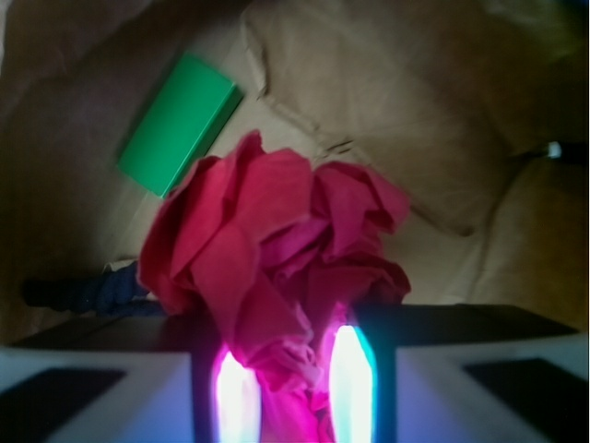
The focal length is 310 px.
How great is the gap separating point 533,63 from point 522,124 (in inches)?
1.05

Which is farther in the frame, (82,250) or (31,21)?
(82,250)

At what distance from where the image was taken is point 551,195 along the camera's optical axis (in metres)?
0.12

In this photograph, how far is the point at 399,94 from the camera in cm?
14.1

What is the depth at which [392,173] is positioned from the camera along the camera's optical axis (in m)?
0.14

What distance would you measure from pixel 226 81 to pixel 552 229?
0.519 ft

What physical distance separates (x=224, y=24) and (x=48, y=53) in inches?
3.14

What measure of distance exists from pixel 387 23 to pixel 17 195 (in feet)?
0.60

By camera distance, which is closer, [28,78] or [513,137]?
[28,78]

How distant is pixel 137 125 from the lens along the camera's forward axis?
0.474 ft

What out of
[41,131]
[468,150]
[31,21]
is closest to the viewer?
[31,21]

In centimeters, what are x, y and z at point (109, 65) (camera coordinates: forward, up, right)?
(12.5, 6.9, -7.4)

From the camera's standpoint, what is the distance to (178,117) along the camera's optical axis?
13.6cm

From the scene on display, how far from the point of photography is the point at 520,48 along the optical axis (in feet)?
0.36

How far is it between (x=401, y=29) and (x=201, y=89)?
96 mm

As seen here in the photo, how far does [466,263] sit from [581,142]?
72 millimetres

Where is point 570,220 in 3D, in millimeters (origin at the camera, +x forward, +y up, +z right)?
(116, 3, 121)

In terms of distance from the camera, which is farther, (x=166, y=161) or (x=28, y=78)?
(x=166, y=161)

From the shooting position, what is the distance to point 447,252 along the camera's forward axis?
0.15 metres

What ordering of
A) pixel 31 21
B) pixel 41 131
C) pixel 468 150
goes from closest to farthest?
pixel 31 21 → pixel 41 131 → pixel 468 150

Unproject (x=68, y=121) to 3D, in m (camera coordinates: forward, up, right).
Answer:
(0.127, 0.046, -0.093)

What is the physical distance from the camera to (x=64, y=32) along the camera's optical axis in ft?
0.31

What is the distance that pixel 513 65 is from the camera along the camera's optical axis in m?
0.12
